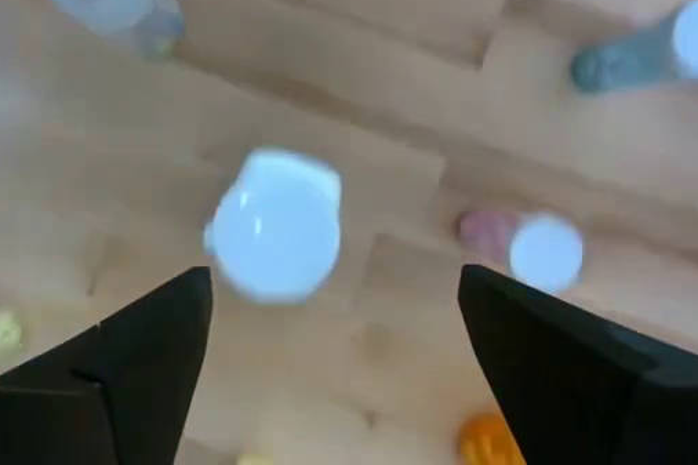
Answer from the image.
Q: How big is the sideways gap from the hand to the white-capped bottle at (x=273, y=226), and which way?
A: left 2 cm
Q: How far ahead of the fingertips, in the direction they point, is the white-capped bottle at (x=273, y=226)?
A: 3 cm
